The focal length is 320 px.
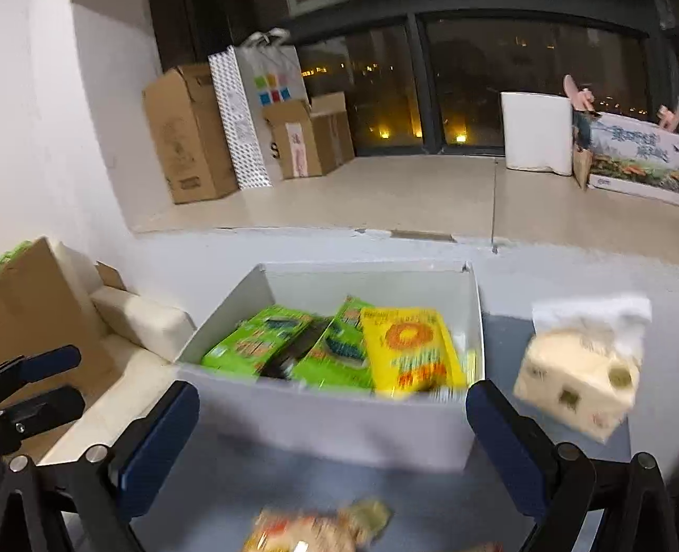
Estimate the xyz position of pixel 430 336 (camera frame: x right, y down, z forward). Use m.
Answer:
(0.089, 0.058, 0.304)

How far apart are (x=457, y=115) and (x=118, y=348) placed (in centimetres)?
134.9

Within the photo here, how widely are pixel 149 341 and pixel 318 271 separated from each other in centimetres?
76.1

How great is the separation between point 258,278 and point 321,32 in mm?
809

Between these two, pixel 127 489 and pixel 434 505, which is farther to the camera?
pixel 434 505

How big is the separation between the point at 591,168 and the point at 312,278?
587 millimetres

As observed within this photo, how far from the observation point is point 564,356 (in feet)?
0.839

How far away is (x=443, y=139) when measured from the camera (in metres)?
0.852

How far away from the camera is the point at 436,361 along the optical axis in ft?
0.889

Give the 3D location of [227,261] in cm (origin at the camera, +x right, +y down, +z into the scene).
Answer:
(-23.1, -3.2, 64.1)

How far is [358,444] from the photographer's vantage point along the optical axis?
0.265 meters

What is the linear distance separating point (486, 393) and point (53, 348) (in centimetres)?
97.8

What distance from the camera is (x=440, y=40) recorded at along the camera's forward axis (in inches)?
27.16

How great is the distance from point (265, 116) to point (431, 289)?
654 mm

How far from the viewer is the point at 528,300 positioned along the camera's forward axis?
0.399 metres

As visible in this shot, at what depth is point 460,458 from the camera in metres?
0.244

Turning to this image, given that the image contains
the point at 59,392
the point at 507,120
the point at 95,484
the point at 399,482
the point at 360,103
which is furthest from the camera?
the point at 360,103

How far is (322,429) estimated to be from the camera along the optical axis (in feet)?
0.868

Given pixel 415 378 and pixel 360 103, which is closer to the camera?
pixel 415 378

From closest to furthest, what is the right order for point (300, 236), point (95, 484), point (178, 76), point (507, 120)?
1. point (95, 484)
2. point (300, 236)
3. point (507, 120)
4. point (178, 76)

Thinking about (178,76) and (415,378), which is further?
(178,76)

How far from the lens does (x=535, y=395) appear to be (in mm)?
286

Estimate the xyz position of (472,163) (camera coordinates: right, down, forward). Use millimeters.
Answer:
(330, -281, 723)
